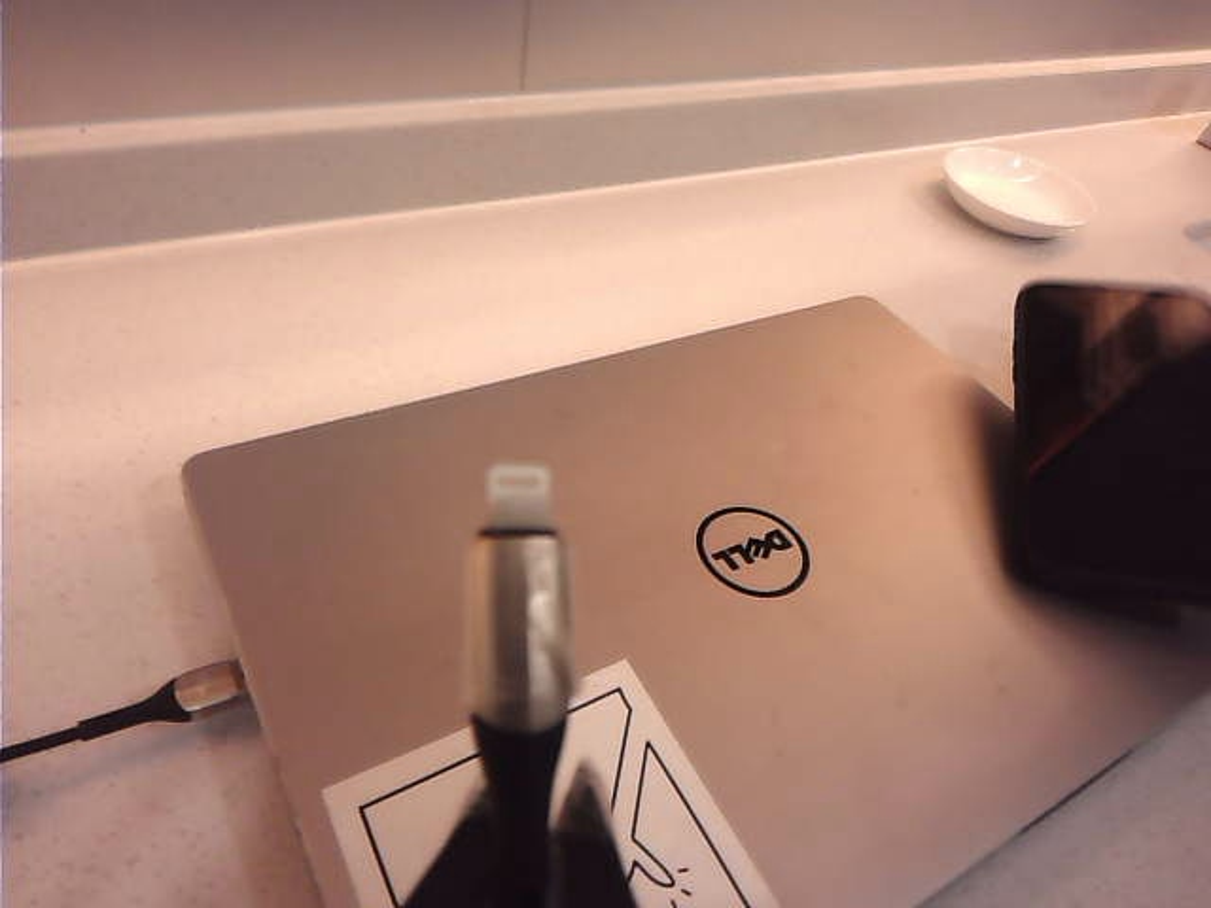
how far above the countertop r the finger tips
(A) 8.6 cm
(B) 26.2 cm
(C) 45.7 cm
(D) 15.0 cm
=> D
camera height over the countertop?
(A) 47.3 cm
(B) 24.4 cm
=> B
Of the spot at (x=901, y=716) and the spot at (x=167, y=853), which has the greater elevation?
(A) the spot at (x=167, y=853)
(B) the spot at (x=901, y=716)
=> B
